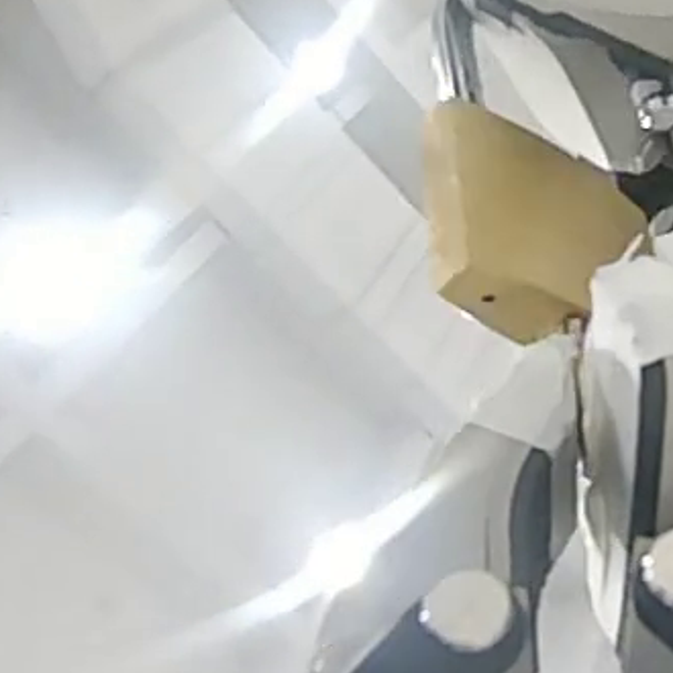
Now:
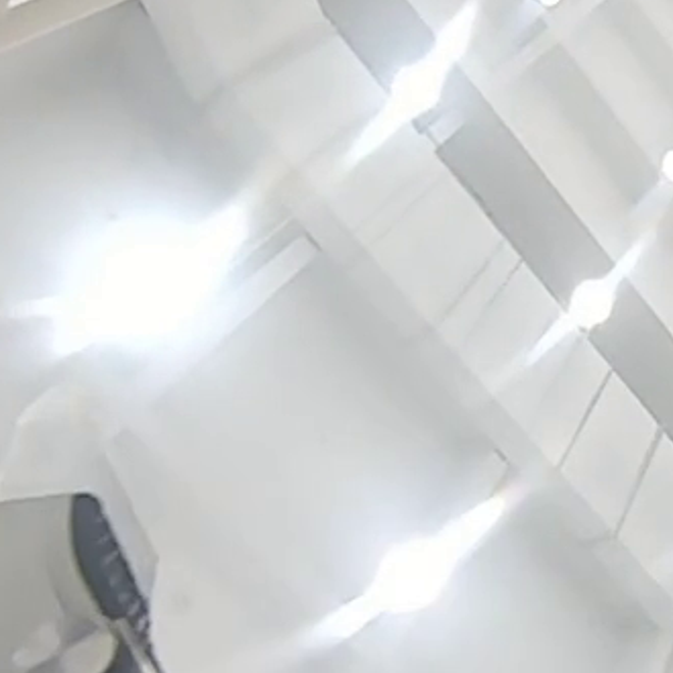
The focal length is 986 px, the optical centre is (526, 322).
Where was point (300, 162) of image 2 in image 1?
[201, 145]
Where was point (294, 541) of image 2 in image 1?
[221, 534]
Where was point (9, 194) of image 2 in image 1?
out of view
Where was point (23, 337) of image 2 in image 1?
out of view
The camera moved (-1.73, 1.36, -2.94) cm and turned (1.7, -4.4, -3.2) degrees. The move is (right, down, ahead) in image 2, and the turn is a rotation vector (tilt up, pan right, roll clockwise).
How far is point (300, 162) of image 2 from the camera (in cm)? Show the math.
Same point in image 1: (201, 145)
Lens distortion: small
Corrected for the turn = (201, 145) rotated by (-1.7, 4.4, 3.2) degrees = (294, 163)
Disparity in x = 294 - 300 = -6 px, too small to triangulate
Depth by eye ≈ 413.5 cm
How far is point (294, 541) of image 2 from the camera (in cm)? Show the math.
Same point in image 1: (221, 534)
Lens distortion: small
Corrected for the turn = (221, 534) rotated by (-1.7, 4.4, 3.2) degrees = (289, 545)
Disparity in x = 289 - 294 = -5 px, too small to triangulate
Depth by eye ≈ 355.9 cm
